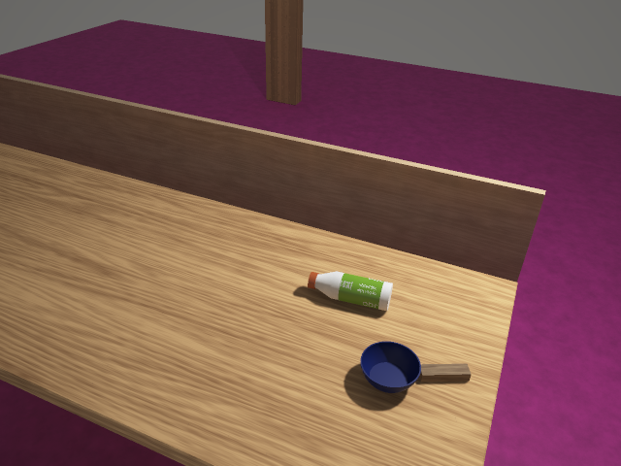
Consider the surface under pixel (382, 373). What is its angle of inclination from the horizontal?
0 degrees

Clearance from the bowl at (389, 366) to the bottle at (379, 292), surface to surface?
9.3cm

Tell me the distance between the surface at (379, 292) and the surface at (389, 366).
13.6cm

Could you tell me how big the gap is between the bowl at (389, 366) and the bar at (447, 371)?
1.0cm

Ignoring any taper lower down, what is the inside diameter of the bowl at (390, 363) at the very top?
8.6cm

